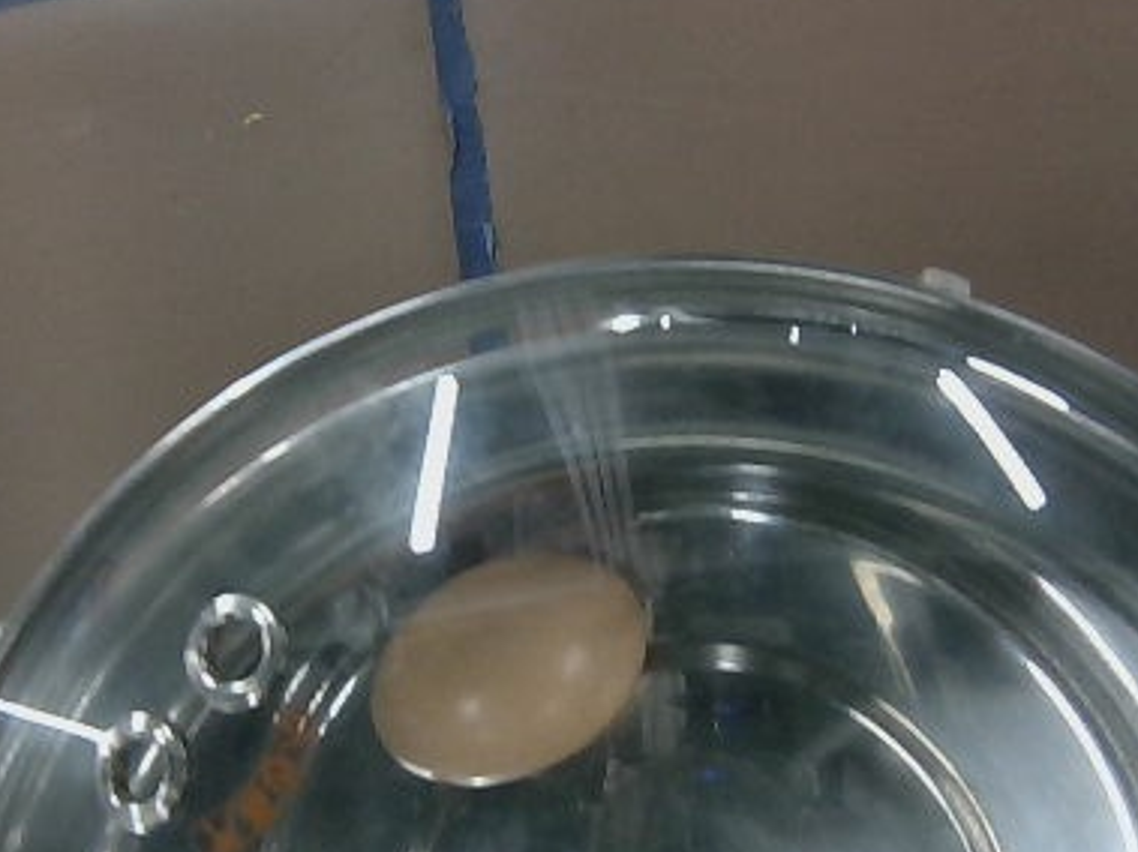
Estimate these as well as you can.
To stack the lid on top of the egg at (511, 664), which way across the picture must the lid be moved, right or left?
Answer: left
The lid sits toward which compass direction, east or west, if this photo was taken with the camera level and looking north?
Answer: east
